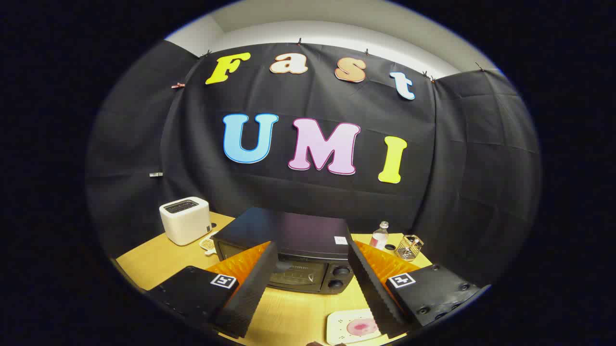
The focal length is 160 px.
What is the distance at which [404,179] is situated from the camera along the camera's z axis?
857 mm

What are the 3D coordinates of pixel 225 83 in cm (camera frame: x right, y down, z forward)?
(-56.0, -71.1, 70.9)

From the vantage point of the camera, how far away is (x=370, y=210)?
87.4 centimetres

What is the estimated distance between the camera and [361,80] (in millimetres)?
732

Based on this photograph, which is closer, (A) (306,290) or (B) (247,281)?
(B) (247,281)

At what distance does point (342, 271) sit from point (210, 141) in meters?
0.964

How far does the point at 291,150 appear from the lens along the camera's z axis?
2.635ft

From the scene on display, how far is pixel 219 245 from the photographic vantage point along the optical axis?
0.283m

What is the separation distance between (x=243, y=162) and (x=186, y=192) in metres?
0.499

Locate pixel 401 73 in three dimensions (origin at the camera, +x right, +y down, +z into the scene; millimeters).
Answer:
(634, -868, 729)

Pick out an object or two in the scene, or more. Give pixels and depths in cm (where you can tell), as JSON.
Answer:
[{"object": "toaster oven", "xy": [293, 250], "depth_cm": 29.8}, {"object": "table", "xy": [298, 312]}, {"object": "food", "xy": [362, 327]}, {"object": "pale square plate", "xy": [339, 327]}]

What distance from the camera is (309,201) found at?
2.781 feet

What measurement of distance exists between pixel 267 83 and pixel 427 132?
42.54 inches

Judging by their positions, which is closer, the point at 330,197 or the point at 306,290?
the point at 306,290

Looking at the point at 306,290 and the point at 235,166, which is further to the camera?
the point at 235,166

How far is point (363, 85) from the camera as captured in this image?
748mm

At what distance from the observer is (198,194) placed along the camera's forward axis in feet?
2.657

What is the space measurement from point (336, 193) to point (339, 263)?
0.587 m
